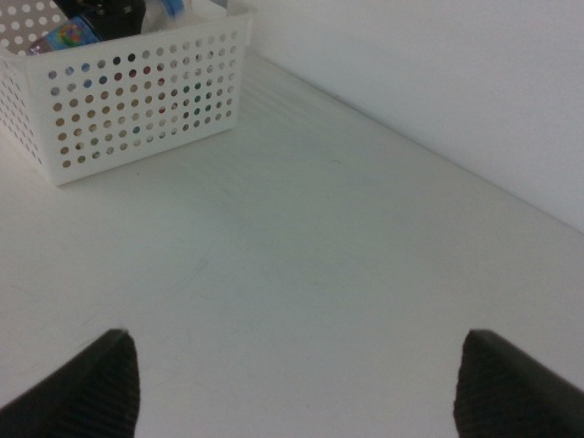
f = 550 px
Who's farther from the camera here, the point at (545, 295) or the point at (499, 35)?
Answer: the point at (499, 35)
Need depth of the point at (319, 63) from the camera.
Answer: 803mm
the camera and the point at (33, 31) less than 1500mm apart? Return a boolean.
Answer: true
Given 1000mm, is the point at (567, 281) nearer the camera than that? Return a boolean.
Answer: true
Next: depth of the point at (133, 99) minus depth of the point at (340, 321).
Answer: 95mm
